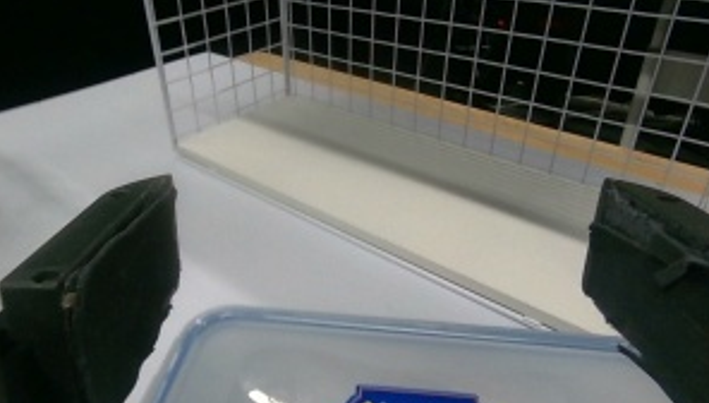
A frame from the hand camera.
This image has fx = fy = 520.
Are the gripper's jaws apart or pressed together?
Apart
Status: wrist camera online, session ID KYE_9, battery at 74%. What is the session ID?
KYE_9
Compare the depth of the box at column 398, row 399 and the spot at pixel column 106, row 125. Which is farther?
the spot at pixel column 106, row 125
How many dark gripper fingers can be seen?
Two dark gripper fingers can be seen.
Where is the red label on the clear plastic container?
The label on the clear plastic container is blue, not red, and it is at the bottom edge of the photo.
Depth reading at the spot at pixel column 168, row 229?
~3 inches
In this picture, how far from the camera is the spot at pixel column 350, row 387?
~11 inches
